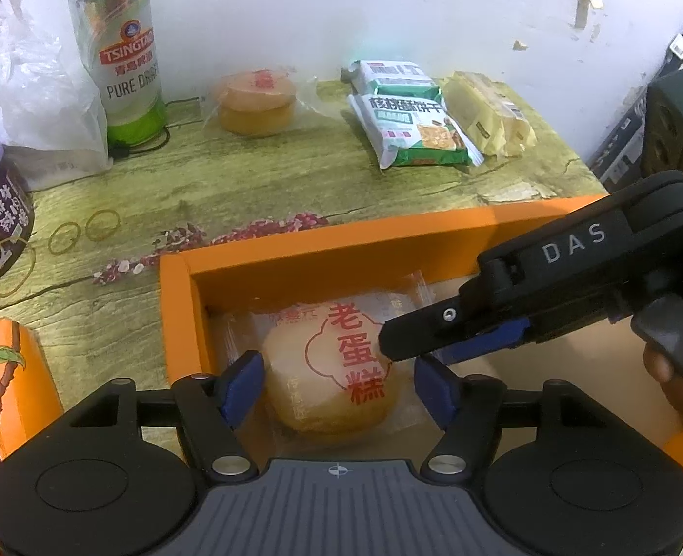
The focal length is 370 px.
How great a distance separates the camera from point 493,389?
90mm

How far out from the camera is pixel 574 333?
0.242 m

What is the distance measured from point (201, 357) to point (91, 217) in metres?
0.175

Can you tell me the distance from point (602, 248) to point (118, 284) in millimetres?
255

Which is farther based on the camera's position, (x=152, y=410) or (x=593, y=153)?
(x=593, y=153)

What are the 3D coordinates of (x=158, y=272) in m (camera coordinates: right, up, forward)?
(-0.120, 0.003, 0.220)

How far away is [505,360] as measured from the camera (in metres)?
0.223

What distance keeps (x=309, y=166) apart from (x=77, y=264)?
19.7 centimetres

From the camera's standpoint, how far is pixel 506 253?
9.4 cm

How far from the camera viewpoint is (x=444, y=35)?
352 mm

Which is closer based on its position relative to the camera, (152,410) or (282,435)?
(152,410)

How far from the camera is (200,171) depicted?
27.0 centimetres

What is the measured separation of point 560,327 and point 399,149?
0.182 meters

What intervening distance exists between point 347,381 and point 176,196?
19.4cm

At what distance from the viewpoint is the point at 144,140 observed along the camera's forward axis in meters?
0.272

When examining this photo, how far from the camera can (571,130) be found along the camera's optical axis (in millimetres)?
616

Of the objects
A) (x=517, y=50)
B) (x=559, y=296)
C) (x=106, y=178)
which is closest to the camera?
(x=559, y=296)

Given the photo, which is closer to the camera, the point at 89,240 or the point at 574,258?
the point at 574,258

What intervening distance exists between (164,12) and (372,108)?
20.7 centimetres

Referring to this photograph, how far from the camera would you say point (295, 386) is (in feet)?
0.504

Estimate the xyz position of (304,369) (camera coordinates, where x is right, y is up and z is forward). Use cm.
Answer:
(-1.6, -4.0, 15.6)

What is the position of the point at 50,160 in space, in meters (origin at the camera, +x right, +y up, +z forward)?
(-0.240, 0.096, 0.218)

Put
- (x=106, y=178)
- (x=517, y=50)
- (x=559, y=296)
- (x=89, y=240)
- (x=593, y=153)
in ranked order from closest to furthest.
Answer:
(x=559, y=296) → (x=89, y=240) → (x=106, y=178) → (x=517, y=50) → (x=593, y=153)
